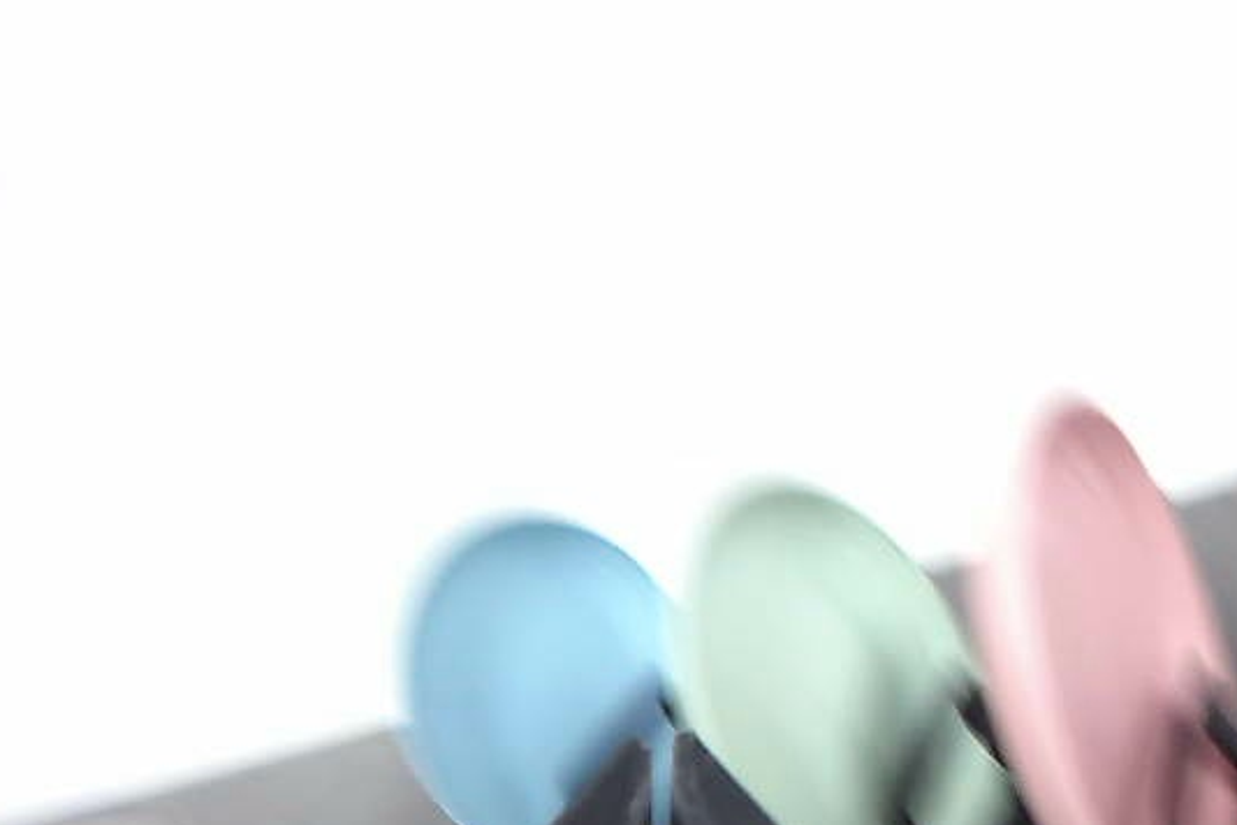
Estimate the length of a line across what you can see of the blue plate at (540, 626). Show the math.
Actual size ≈ 14.4 cm
Edges: (411, 691), (661, 691)
Size in the image = 661 − 411 = 250 px
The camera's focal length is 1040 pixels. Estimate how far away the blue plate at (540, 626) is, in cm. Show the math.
Distance from the camera = focal length × actual size / size in the image = 1040 × 14.4 / 250 = 59.9 cm
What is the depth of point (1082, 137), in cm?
61.5
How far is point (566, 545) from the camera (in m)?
0.65
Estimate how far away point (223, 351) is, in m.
0.78
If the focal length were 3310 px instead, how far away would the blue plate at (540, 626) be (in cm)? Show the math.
Distance from the camera = focal length × actual size / size in the image = 3310 × 14.4 / 250 = 190.7 cm
